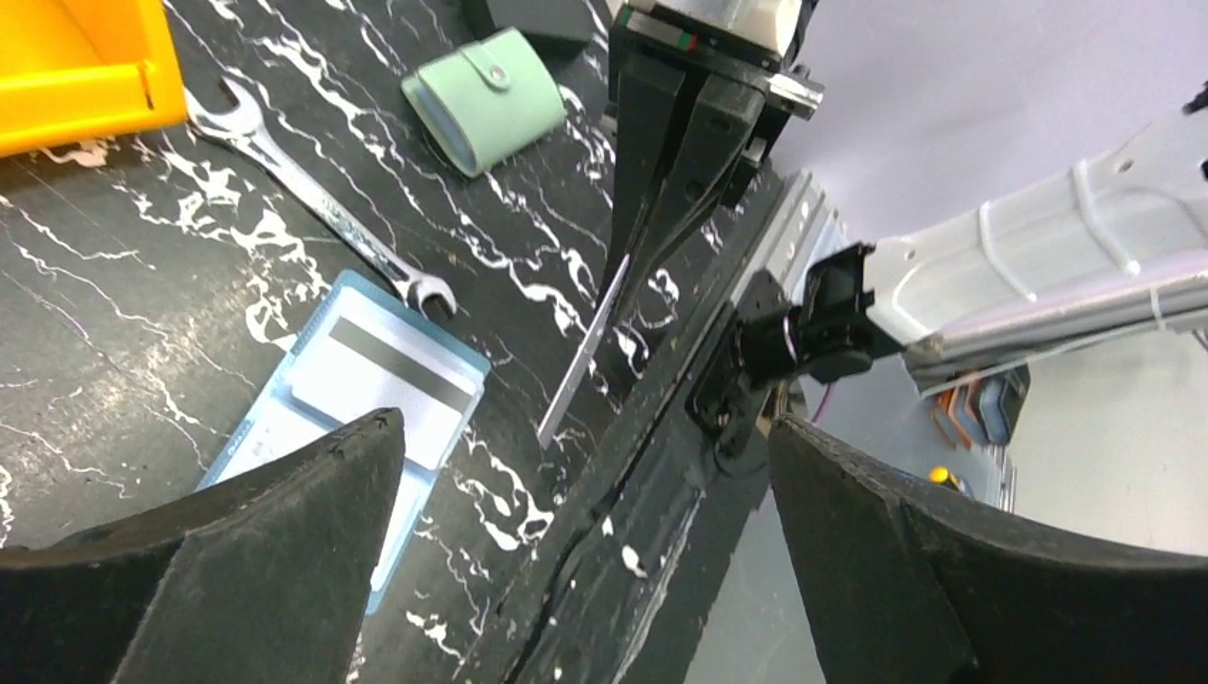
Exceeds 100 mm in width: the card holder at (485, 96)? no
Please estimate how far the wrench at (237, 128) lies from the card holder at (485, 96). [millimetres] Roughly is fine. 155 mm
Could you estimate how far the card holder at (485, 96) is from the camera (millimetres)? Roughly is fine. 414 mm
